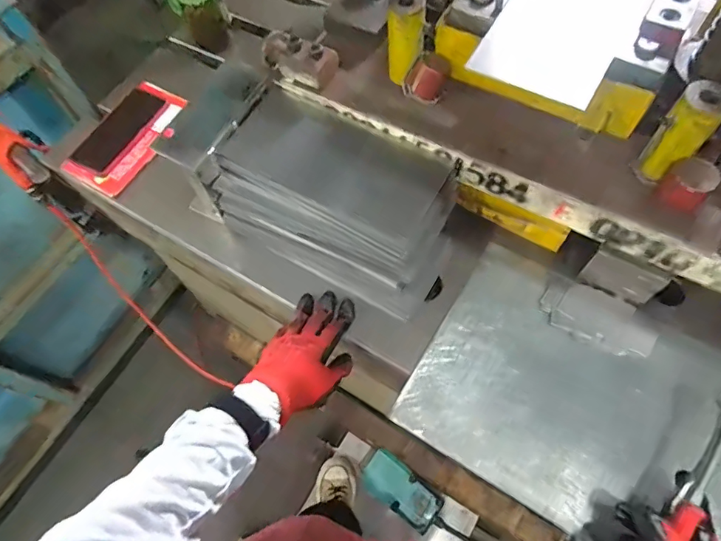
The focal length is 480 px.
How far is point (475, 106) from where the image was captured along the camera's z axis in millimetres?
535

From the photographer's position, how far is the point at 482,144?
0.54 meters

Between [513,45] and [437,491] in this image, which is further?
[437,491]

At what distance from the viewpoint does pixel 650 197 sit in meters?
0.49

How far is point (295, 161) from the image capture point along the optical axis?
0.58 meters

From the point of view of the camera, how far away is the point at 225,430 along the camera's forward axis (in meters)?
0.42

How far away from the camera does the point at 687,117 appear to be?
430 millimetres

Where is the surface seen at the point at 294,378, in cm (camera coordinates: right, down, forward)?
(-6.6, 10.7, 47.5)

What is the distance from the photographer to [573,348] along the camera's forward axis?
1.820 feet

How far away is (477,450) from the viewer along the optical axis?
51.2 centimetres

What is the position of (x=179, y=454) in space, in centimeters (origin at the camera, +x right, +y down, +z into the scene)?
(-15.0, 15.3, 39.6)

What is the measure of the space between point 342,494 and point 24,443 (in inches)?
37.38

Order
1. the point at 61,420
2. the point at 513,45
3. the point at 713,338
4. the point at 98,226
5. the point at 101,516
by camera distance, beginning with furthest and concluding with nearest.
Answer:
the point at 61,420 → the point at 98,226 → the point at 713,338 → the point at 513,45 → the point at 101,516

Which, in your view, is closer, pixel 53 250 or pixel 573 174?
pixel 573 174

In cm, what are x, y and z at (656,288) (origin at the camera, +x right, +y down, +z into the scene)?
(31.7, 1.9, 51.5)

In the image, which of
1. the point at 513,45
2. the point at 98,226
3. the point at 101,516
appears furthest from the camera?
the point at 98,226

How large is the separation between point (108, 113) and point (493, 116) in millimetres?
607

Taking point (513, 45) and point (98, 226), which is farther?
point (98, 226)

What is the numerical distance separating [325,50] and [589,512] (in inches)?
22.66

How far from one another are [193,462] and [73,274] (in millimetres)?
1079

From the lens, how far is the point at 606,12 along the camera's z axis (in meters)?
0.49

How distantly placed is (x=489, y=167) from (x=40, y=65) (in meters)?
0.89

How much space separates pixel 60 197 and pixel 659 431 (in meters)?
0.95
